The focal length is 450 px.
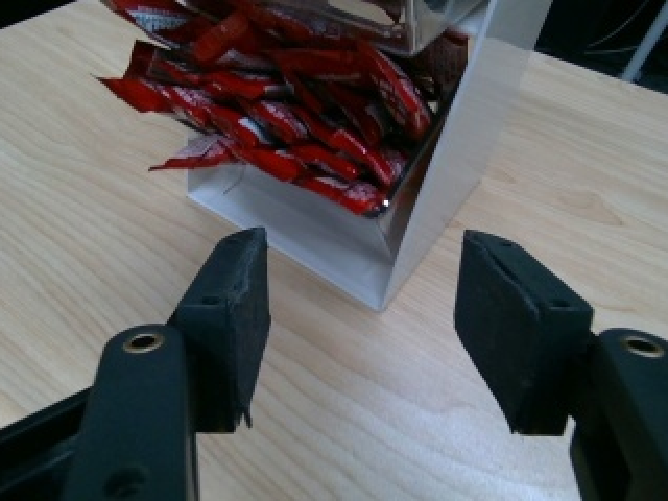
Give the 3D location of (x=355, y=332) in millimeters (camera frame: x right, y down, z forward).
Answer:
(10, 40, 218)

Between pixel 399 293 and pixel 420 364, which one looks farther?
pixel 399 293

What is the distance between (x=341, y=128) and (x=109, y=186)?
0.181 m

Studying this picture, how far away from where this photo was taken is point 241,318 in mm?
79

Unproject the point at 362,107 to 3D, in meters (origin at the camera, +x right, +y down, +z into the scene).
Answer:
(0.010, -0.050, 0.159)

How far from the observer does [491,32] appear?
150mm

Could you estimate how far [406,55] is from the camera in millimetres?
128

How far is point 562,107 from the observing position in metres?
0.350

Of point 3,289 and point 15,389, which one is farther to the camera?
point 3,289

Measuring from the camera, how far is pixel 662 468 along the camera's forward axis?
0.167 feet

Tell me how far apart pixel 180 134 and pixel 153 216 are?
77mm

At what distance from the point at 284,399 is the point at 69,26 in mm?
403

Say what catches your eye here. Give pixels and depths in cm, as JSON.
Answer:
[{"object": "white open-fronted display box", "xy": [428, 197], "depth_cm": 19.1}]

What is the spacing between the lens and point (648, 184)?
0.976 ft

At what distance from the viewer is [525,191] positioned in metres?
0.288

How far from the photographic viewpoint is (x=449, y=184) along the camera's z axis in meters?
0.214

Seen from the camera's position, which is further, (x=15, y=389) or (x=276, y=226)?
(x=276, y=226)

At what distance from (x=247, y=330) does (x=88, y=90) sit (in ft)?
1.102
